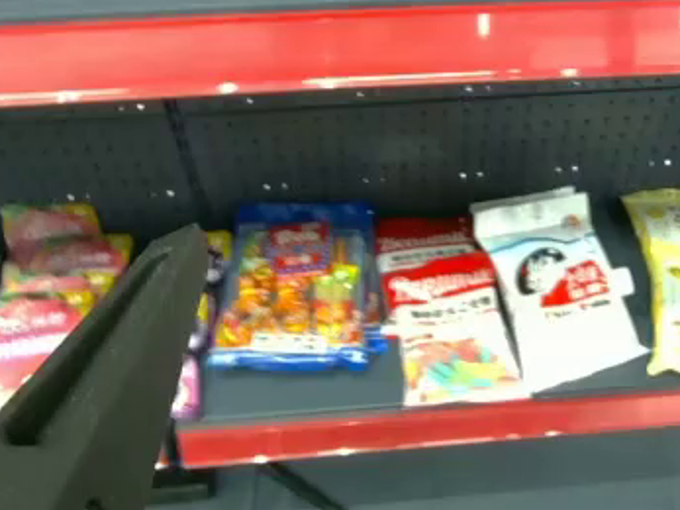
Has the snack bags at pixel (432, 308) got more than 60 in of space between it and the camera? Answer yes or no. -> no
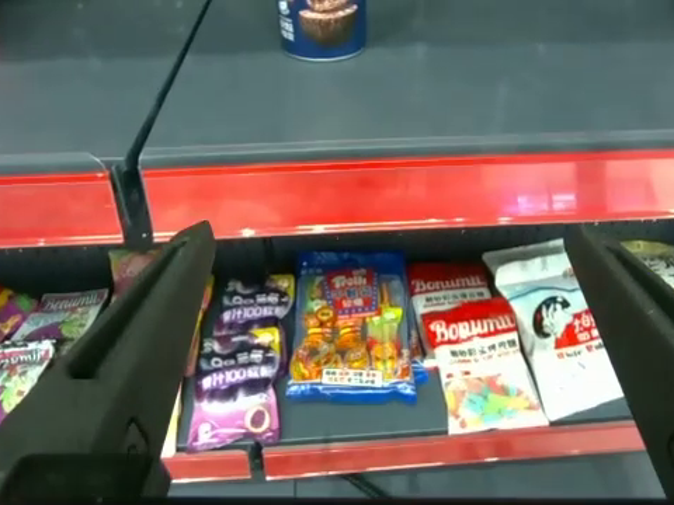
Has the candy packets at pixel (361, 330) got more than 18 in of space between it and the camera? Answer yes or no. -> yes
